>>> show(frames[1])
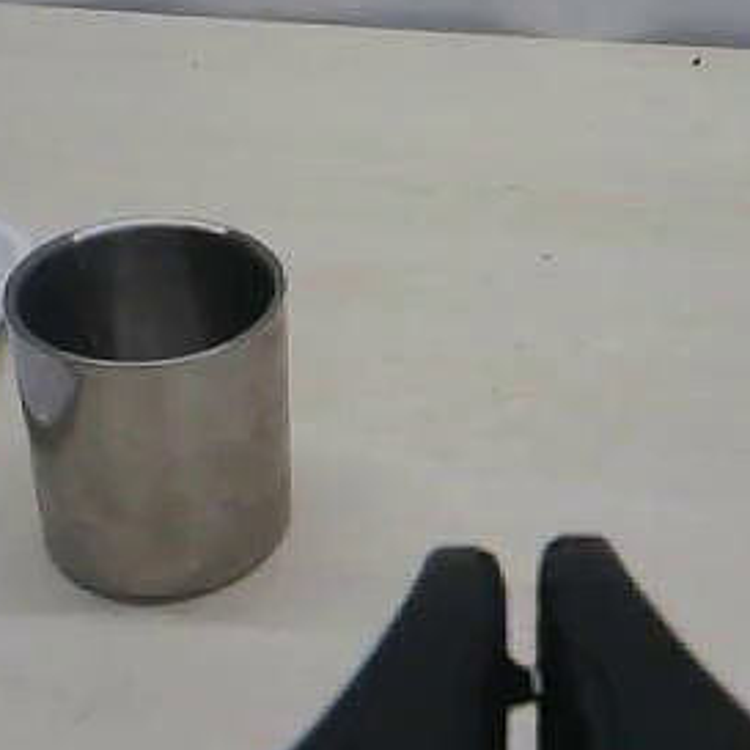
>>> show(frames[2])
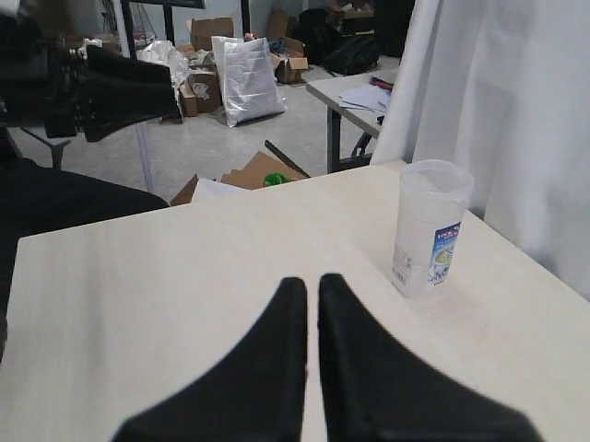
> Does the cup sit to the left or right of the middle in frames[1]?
left
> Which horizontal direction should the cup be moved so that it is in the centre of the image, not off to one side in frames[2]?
left
